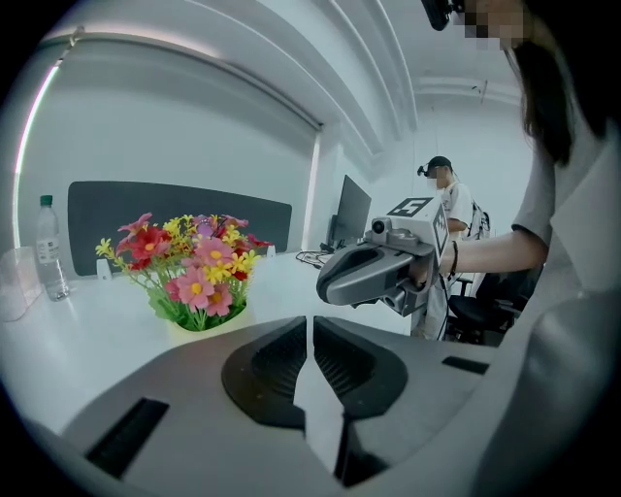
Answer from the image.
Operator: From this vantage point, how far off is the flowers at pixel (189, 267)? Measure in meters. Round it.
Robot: Looks like 0.08 m.
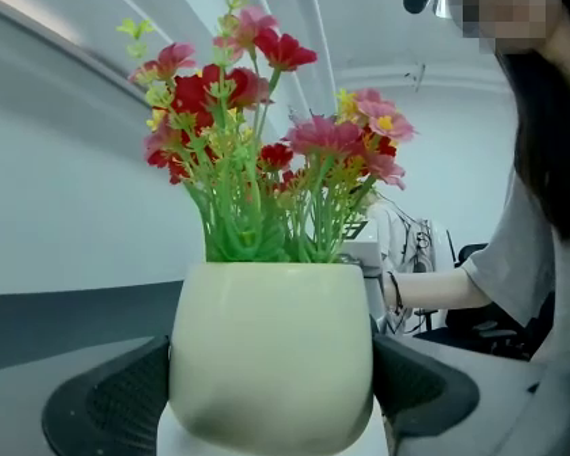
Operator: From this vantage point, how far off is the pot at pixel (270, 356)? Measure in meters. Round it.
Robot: Looks like 0.06 m.
